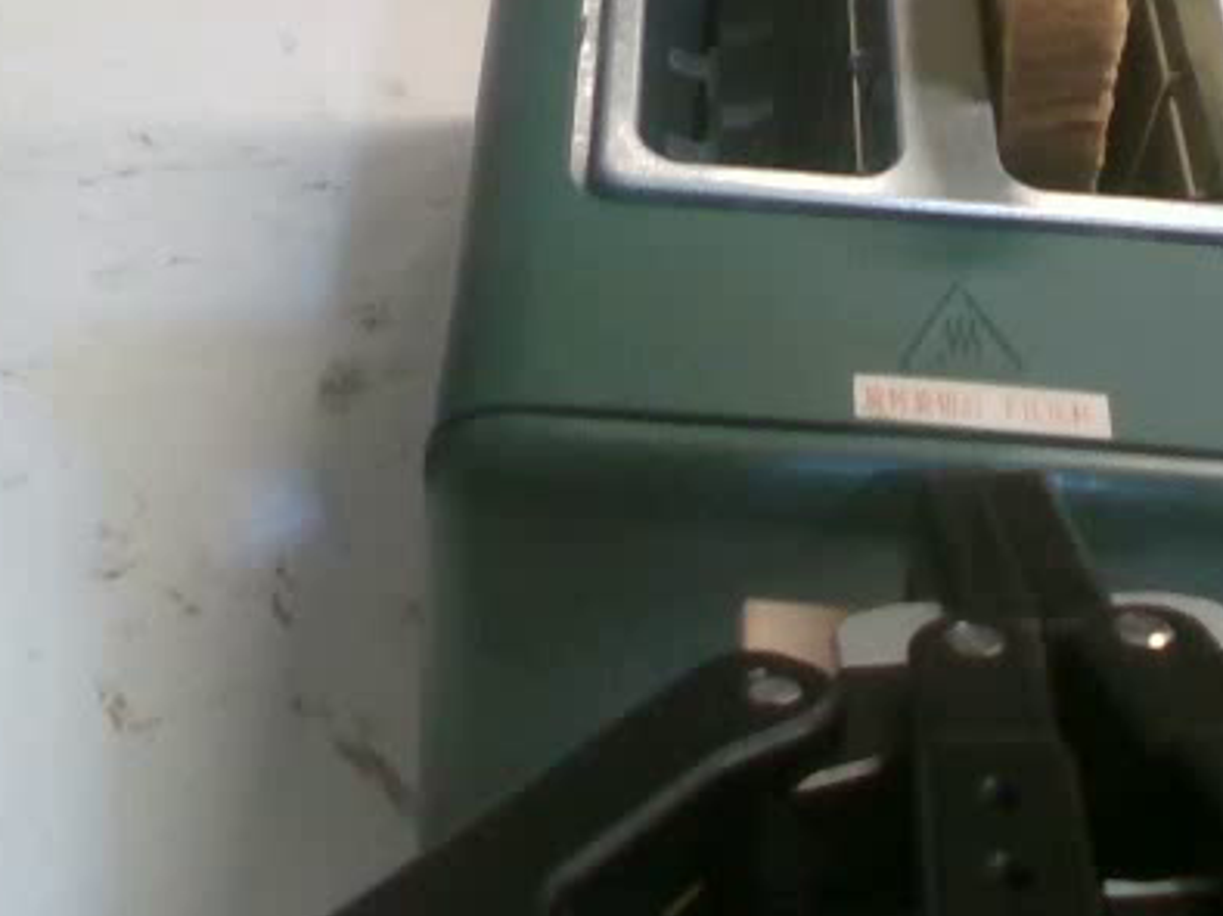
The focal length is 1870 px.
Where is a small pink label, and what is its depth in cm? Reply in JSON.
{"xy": [988, 408], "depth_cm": 22.2}
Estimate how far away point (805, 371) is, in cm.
22.3
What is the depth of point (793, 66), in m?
0.372
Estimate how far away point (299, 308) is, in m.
0.424
